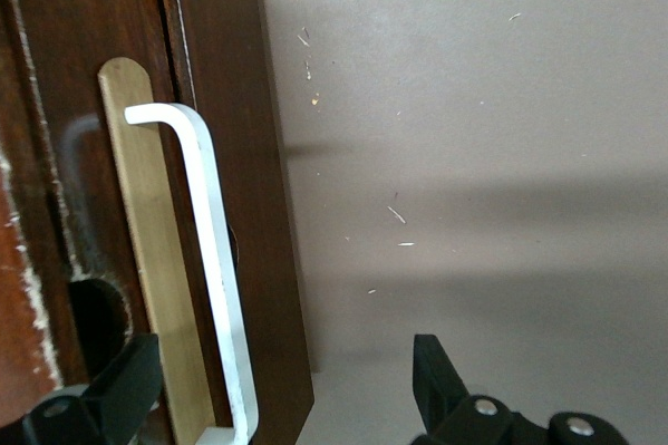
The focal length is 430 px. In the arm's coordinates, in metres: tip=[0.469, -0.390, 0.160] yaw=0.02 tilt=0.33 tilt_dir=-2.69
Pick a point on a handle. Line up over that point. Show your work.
Handle: pixel (214, 257)
Where the gripper would land: (367, 216)
Gap right in the image ≈ -0.036 m
Gap up in the image ≈ 0.027 m, ignoring height (the point only appears below the landing spot because of the viewpoint)
Image right, in the arm's axes = (cos(yaw), sin(yaw)) = (cos(0.02), sin(0.02)) = (1.000, 0.020)
Image up, in the arm's axes = (-sin(yaw), cos(yaw)) = (-0.020, 1.000)
Move = gap right × image right + gap up × image up = -0.036 × (1.000, 0.020) + 0.027 × (-0.020, 1.000) = (-0.037, 0.026) m
Target = tip + move = (0.469, -0.390) + (-0.037, 0.026) = (0.432, -0.364) m
Distance to move = √((-0.037)² + 0.026²) = 0.045 m
Lined up already (within 0.02 m)? 0.045 ≥ 0.02, so no
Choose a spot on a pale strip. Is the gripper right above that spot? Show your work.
Pale strip: pixel (155, 267)
Where the gripper would land: (367, 216)
Gap right in the image ≈ -0.066 m
Gap up in the image ≈ 0.019 m, ignoring height (the point only appears below the landing spot because of the viewpoint)
Image right, in the arm's axes = (cos(yaw), sin(yaw)) = (cos(0.02), sin(0.02)) = (1.000, 0.020)
Image up, in the arm's axes = (-sin(yaw), cos(yaw)) = (-0.020, 1.000)
Move = gap right × image right + gap up × image up = -0.066 × (1.000, 0.020) + 0.019 × (-0.020, 1.000) = (-0.066, 0.018) m
Target = tip + move = (0.469, -0.390) + (-0.066, 0.018) = (0.403, -0.372) m
Distance to move = √((-0.066)² + 0.018²) = 0.068 m
Lined up (within 0.02 m)? 0.068 ≥ 0.02, so no
